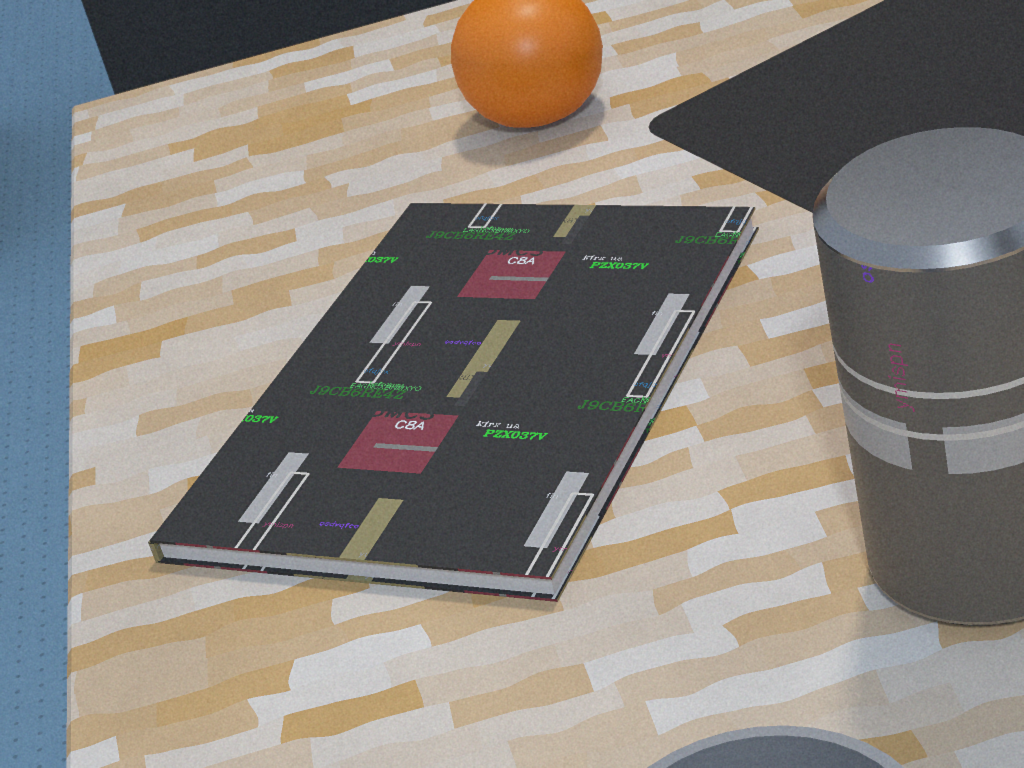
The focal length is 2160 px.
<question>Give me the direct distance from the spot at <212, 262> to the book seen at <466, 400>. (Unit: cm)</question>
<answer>Around 18.1 cm, point to point.</answer>
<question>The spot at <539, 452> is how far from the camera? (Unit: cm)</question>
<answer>Roughly 68.1 cm from the viewpoint.</answer>
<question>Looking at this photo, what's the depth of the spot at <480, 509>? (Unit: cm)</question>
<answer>Depth: 66.3 cm.</answer>
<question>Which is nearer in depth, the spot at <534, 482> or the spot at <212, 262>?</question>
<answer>The spot at <534, 482>, it seems.</answer>
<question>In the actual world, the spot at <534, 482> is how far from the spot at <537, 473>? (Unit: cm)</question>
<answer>Estimated: 0.5 cm.</answer>
